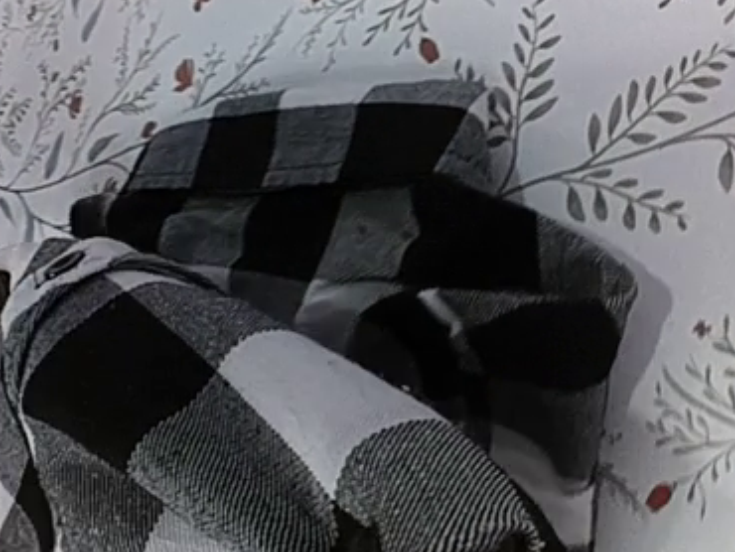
**Question:** the camera and the point at [197, 417] more than 5 cm apart?
**Answer:** Yes.

**Question:** the camera and the point at [686, 34] more than 20 cm apart?
**Answer:** No.

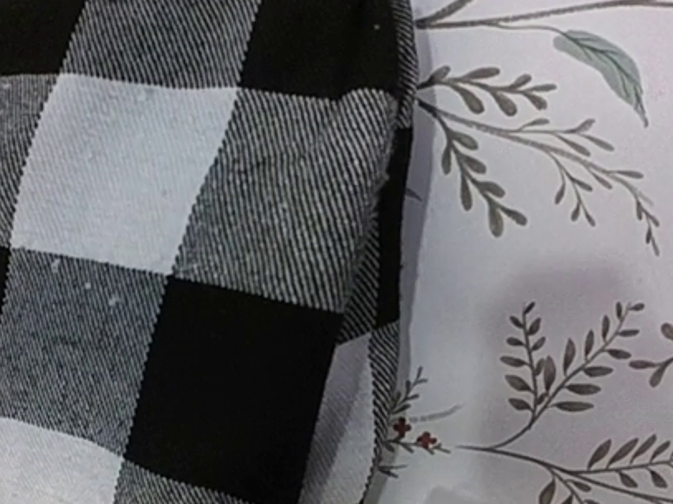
**Question:** the camera and the point at [592, 137] more than 20 cm apart?
**Answer:** No.

**Question:** the camera and the point at [152, 397] more than 6 cm apart?
**Answer:** Yes.

